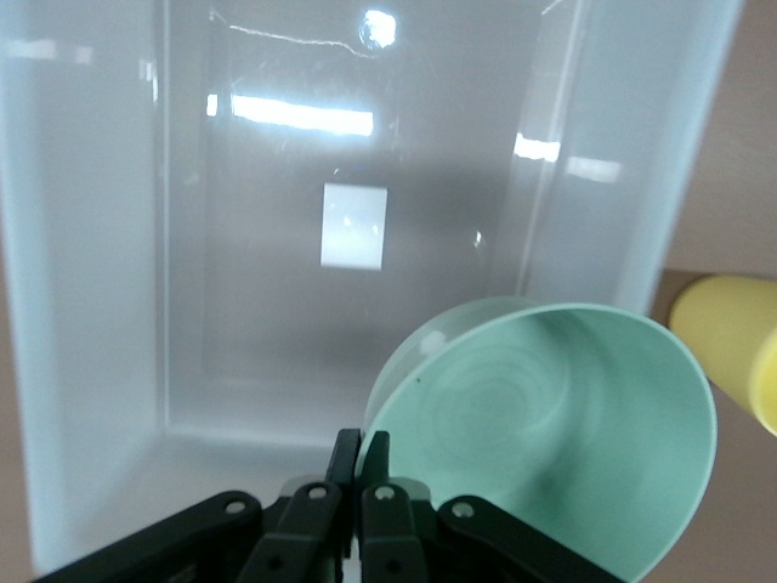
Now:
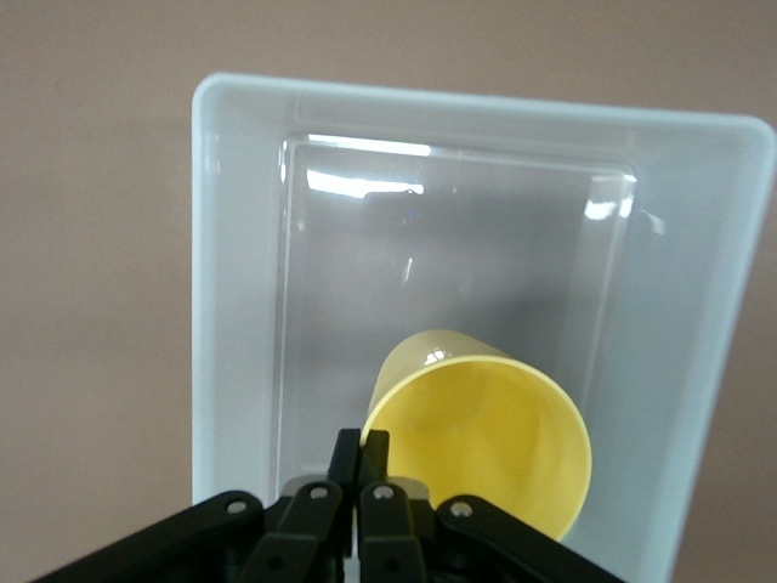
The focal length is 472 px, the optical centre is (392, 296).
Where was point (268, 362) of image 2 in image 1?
[149, 205]
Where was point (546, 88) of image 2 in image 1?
out of view
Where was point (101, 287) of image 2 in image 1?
out of view
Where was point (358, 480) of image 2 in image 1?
on the gripper
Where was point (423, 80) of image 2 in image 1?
out of view
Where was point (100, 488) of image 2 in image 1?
out of view
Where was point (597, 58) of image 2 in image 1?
out of view
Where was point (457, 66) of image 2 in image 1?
out of view
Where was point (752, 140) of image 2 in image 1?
out of view
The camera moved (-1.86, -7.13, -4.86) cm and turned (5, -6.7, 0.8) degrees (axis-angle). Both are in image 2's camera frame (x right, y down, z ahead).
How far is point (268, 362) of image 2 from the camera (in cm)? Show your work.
Same point in image 1: (149, 205)
Lens distortion: small
Without the rotation = (149, 205) rotated by (-5, 6.7, -0.8) degrees = (217, 253)
Disparity in y = 253 − 362 = -109 px
Pixels from centre = 253 − 296 = -43 px
Depth = (focal length × move down − pixels from centre × move ahead) / disparity = (472 × (-7.13) − (-43) × (-4.86)) / (-109) = (-3365.36 − 208.98) / (-109) = -3574.34 / (-109) = 32.8 cm
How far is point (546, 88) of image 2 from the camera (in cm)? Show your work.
Same point in image 1: out of view, so can't triangulate
Depth by eye ≈ 28.3 cm
